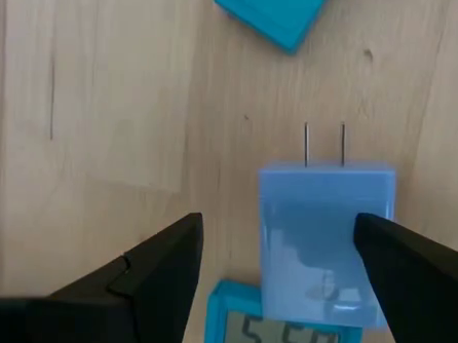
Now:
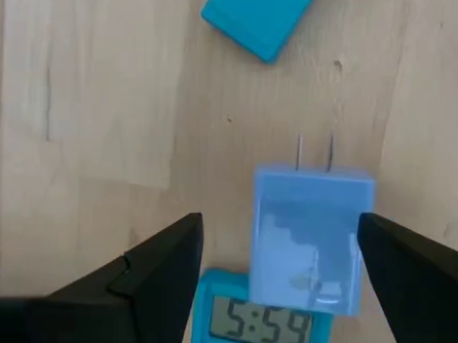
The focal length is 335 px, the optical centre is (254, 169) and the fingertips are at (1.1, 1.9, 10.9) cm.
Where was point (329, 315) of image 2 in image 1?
[356, 330]
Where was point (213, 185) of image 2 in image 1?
[227, 189]
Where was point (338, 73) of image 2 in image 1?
[368, 64]
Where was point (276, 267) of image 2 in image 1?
[289, 276]
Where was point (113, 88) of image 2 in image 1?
[119, 85]
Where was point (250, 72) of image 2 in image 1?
[269, 64]
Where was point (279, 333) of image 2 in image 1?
out of view
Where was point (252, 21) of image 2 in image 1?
[271, 3]
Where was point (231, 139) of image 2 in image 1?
[247, 138]
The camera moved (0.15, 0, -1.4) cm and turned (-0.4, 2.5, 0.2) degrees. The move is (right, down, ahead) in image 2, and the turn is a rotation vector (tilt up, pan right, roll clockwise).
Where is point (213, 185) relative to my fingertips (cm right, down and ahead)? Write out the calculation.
Same point in image 1: (227, 189)
Lens distortion: small
Corrected for the turn = (227, 189) rotated by (0.4, -2.5, -0.2) degrees = (212, 187)
Disparity in y = 187 - 185 = 2 px, too small to triangulate
Estimated depth: about 15.0 cm
Right of the camera = (x - centre x) * depth / focal length = (213 - 254) * 15.0 / 335 = -1.8 cm
Down from the camera = (y - centre y) * depth / focal length = (185 - 169) * 15.0 / 335 = 0.7 cm
Offset = (right, down, depth) - fingertips = (-1.8, 0.7, 15.0) - (1.1, 1.9, 10.9) = (-2.9, -1.2, 4.1) cm
Is that point where the fingertips would close? no
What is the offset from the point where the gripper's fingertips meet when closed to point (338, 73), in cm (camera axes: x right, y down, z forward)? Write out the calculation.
Same point in image 1: (368, 64)
Lens distortion: small
Corrected for the turn = (368, 64) rotated by (0.4, -2.5, -0.2) degrees = (352, 63)
Disparity in x = 352 - 338 = 14 px
Pixels from centre = 352 - 254 = 98 px
Depth = (focal length * move right - pixels from centre * move ahead) / disparity = (335 * 0.15 - 98 * (-1.4)) / 14 = (50.25 - (-137.2)) / 14 = 187.45 / 14 = 13.4 cm
Right of the camera = (x - centre x) * depth / focal length = (338 - 254) * 13.4 / 335 = 3.4 cm
Down from the camera = (y - centre y) * depth / focal length = (73 - 169) * 13.4 / 335 = -3.8 cm
Offset = (right, down, depth) - fingertips = (3.4, -3.8, 13.4) - (1.1, 1.9, 10.9) = (2.3, -5.7, 2.5) cm
Is that point where the fingertips would close? no
